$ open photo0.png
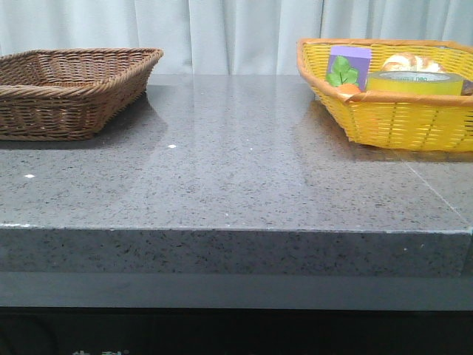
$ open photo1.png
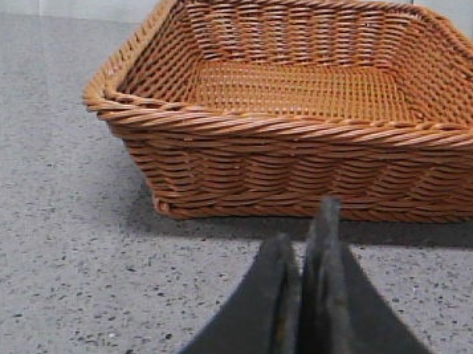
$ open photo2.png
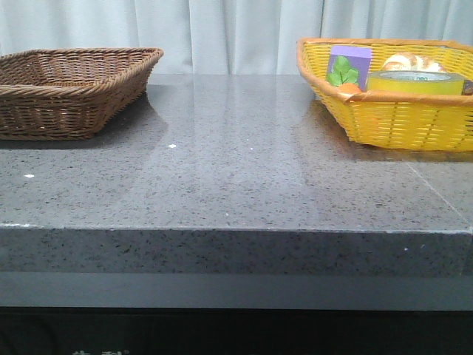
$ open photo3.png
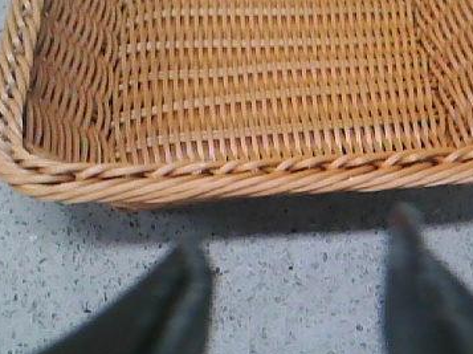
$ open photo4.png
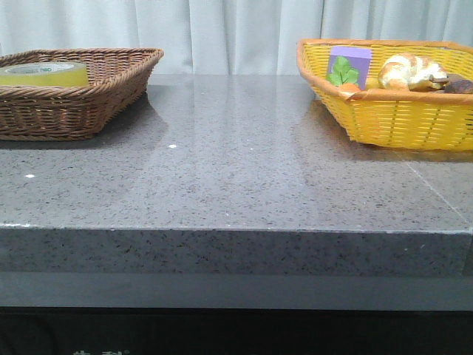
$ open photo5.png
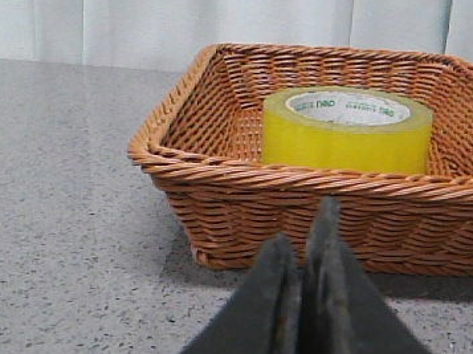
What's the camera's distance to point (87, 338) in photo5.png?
29.3 centimetres
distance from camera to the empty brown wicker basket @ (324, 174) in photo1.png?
31.2 centimetres
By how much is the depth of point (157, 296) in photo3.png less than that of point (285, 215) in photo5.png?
21.7 centimetres
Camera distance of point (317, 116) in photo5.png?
45.2 centimetres
